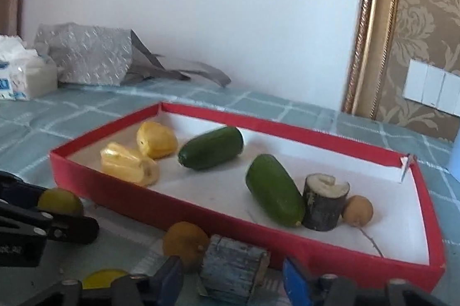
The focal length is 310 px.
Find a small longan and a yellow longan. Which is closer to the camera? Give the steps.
Small longan: at (358, 210), depth ≈ 23.0 cm
Yellow longan: at (185, 242), depth ≈ 18.0 cm
Compare the depths: 18.0 < 23.0
Answer: yellow longan
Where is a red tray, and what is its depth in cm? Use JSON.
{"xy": [346, 254], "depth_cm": 16.6}
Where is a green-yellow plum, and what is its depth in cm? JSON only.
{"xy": [61, 201], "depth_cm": 18.8}
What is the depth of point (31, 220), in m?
0.139
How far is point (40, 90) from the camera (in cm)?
50.9
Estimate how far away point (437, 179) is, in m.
0.359
